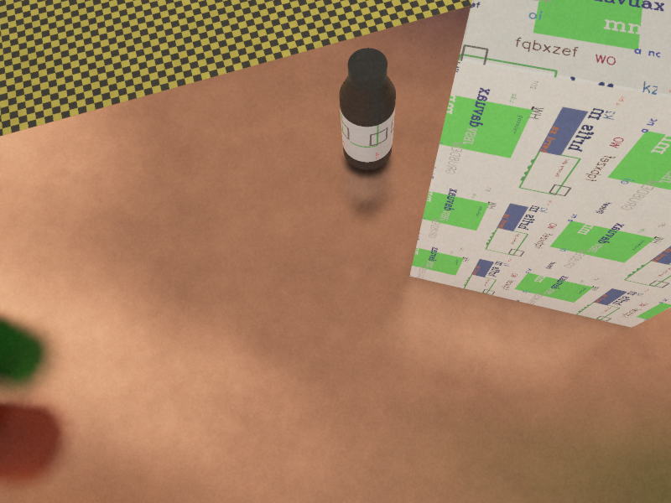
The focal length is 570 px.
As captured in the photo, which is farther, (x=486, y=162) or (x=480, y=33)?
(x=486, y=162)

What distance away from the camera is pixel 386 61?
16.77 inches

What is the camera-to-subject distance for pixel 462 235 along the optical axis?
38.5cm

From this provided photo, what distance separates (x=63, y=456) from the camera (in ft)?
1.49

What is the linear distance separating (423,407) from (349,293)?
112 millimetres

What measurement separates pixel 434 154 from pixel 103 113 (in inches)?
13.08

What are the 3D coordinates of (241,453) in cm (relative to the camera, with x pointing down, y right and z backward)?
(16.0, -7.4, -44.7)

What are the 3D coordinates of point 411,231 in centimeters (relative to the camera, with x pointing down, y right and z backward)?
(-1.8, 6.8, -50.7)

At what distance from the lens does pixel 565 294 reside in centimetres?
43.7

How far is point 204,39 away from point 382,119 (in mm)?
1400

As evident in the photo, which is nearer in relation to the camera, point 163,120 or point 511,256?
point 511,256

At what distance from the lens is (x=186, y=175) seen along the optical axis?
53.9cm

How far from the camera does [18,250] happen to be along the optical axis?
521 millimetres

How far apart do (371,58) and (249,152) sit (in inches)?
6.65

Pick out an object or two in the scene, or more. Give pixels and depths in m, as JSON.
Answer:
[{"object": "bottle", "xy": [367, 110], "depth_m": 0.447}]

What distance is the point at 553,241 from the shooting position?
358 millimetres

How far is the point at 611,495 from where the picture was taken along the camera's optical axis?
423 millimetres

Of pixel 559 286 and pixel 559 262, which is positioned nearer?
pixel 559 262
